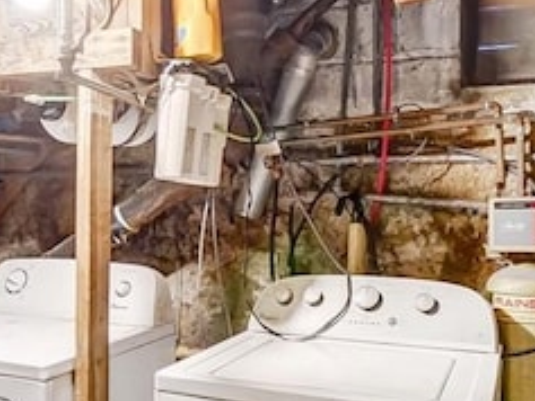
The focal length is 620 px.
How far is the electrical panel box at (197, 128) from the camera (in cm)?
193.9
